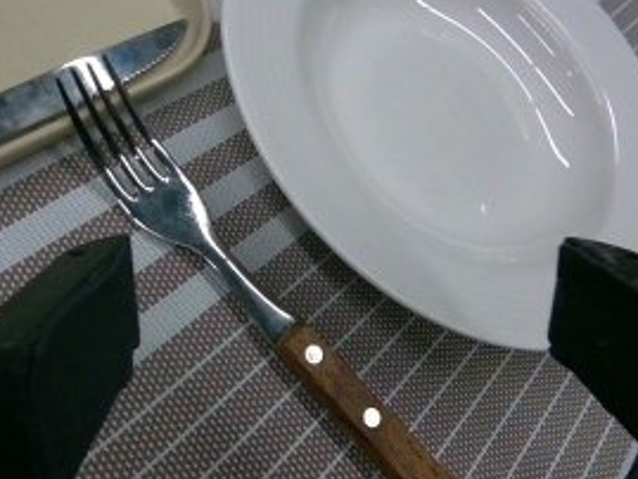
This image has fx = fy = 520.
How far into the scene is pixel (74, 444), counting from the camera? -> approximately 7.1 cm
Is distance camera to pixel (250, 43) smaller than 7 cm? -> no
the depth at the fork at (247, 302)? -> approximately 16.6 cm
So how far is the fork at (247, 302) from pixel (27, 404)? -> approximately 10.6 cm
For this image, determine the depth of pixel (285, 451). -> approximately 15.9 cm
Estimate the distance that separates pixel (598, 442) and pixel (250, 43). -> approximately 20.3 cm
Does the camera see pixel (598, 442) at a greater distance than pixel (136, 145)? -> yes
